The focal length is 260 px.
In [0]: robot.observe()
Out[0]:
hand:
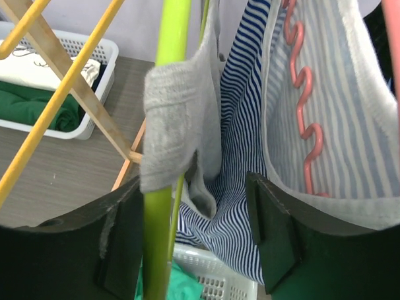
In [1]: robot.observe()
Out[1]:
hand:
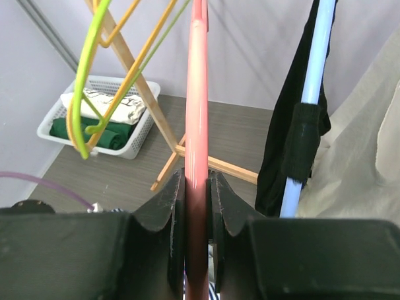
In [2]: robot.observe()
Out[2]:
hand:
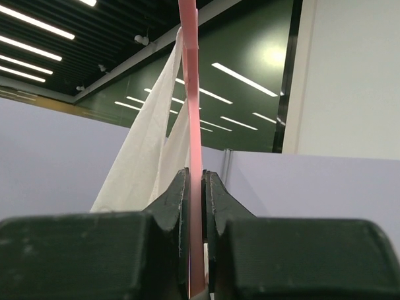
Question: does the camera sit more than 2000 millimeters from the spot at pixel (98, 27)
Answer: yes

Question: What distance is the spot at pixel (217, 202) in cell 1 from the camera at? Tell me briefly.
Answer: Close to 95 millimeters.

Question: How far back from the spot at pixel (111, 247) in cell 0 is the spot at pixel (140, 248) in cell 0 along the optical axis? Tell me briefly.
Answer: 34 millimeters, approximately.

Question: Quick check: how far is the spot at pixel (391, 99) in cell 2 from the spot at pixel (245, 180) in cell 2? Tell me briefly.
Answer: Straight line: 656 millimeters.

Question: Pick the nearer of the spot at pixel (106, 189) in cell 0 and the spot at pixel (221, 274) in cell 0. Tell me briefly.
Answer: That would be the spot at pixel (221, 274) in cell 0.

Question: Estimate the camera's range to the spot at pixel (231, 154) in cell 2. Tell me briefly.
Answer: Close to 1199 millimeters.

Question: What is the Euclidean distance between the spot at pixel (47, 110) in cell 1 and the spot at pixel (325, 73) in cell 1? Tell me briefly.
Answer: That's roughly 864 millimeters.

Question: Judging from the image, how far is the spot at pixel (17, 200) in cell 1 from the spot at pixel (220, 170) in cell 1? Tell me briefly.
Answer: ~658 millimeters

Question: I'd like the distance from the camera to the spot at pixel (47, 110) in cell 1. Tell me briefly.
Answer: Approximately 878 millimeters.

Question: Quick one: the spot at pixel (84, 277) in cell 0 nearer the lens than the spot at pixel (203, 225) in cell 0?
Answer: yes

